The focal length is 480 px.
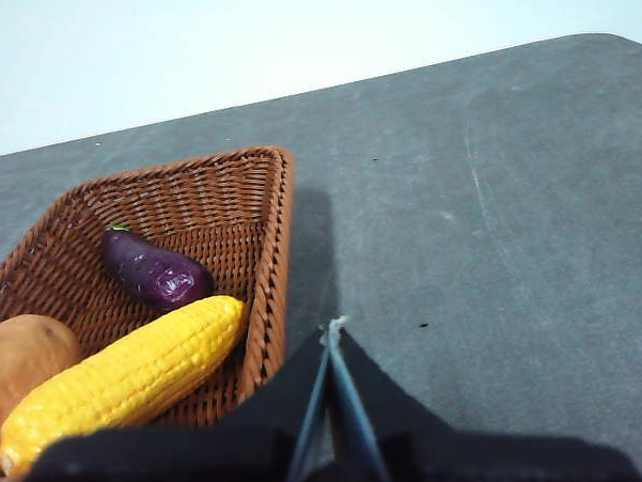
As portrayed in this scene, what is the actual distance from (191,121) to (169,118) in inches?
1.97

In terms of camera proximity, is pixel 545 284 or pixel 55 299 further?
pixel 55 299

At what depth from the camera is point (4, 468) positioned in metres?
0.191

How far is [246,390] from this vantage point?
0.191 metres

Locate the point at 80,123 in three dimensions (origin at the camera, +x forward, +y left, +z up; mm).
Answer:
(735, 358, 176)

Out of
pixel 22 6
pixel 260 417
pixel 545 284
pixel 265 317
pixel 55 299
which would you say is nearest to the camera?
pixel 260 417

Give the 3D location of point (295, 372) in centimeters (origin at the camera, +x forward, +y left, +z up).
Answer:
(9.9, 0.5, -2.7)

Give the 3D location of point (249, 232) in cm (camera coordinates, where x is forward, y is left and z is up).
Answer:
(39.5, 5.8, 0.7)

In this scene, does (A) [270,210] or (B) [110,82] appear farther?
(B) [110,82]

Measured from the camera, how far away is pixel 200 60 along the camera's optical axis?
69.2 cm

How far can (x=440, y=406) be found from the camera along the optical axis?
0.241 m

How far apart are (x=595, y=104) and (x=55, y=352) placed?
51.8 cm

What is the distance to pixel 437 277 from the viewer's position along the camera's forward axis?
1.058 feet

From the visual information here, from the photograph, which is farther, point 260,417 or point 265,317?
point 265,317

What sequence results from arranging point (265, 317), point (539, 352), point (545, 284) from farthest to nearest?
1. point (545, 284)
2. point (539, 352)
3. point (265, 317)

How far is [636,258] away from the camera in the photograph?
0.298m

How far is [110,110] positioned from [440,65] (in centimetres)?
48.9

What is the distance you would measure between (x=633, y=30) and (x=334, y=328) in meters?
0.798

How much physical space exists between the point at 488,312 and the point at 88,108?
66.5 cm

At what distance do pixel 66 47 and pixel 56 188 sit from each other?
22.4cm

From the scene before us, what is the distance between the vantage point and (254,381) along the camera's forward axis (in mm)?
194

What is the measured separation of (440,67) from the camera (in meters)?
0.694

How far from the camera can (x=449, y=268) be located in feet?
1.074
